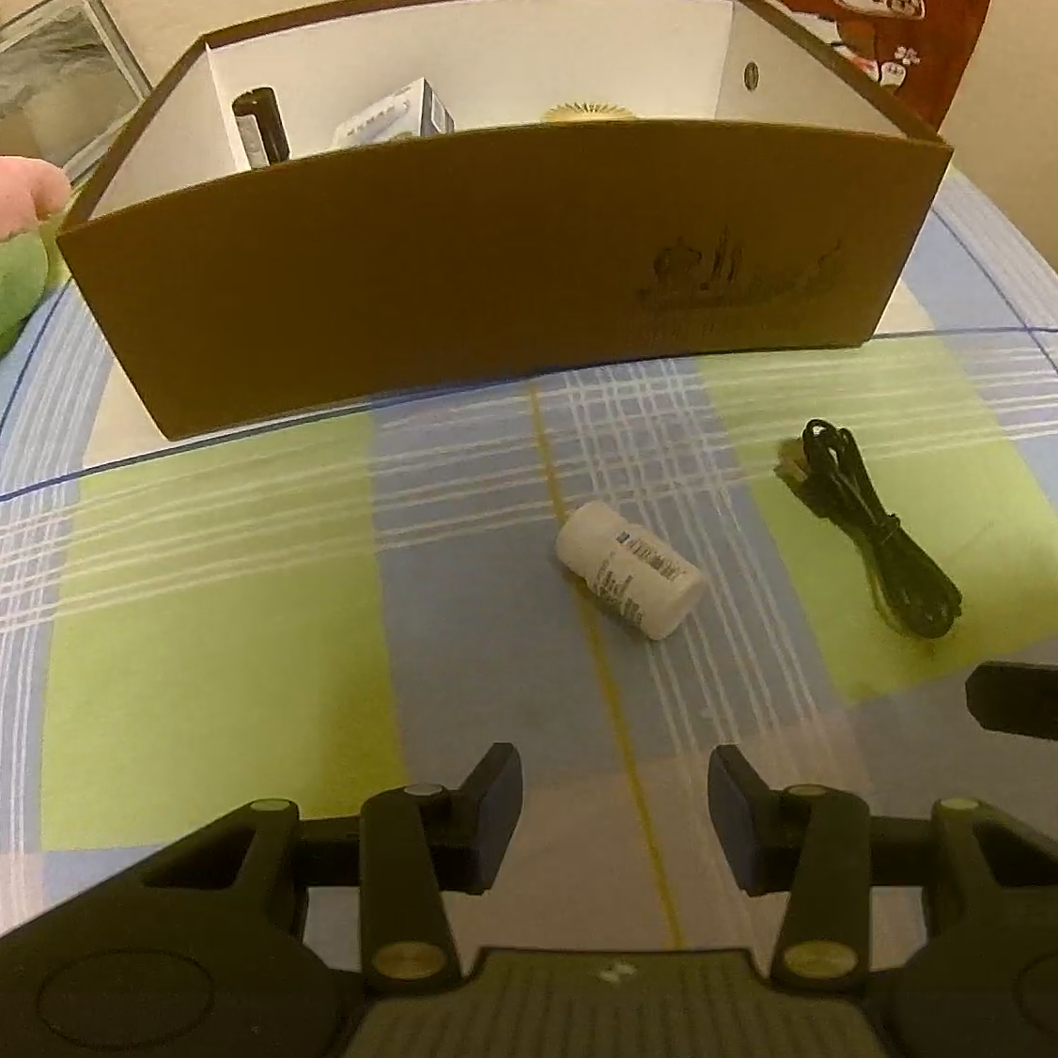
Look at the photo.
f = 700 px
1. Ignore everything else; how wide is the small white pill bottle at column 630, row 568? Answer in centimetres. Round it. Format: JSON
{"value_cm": 3}
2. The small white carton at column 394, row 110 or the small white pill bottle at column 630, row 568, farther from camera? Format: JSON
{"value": "small white carton"}
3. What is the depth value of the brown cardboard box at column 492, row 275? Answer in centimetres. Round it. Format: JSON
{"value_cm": 24}
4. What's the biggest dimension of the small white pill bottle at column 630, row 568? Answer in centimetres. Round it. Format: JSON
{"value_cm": 5}
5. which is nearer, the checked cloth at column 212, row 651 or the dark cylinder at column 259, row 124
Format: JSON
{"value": "checked cloth"}
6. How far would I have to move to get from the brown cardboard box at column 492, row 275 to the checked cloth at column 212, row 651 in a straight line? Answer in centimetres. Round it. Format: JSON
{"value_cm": 17}
